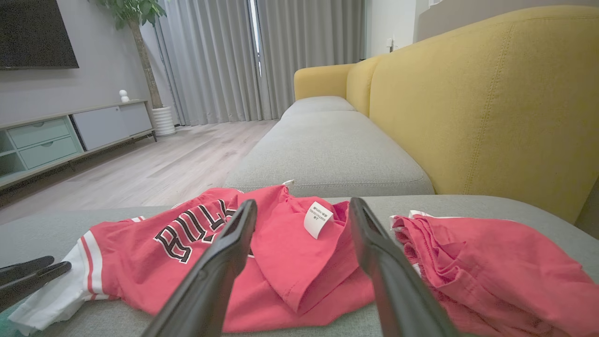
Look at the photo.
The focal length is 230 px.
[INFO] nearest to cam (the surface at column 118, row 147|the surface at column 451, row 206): The surface at column 451, row 206
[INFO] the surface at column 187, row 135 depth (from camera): 298 cm
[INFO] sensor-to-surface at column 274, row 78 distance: 335 cm
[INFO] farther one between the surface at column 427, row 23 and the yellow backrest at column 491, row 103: The surface at column 427, row 23
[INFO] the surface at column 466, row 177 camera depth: 51 cm
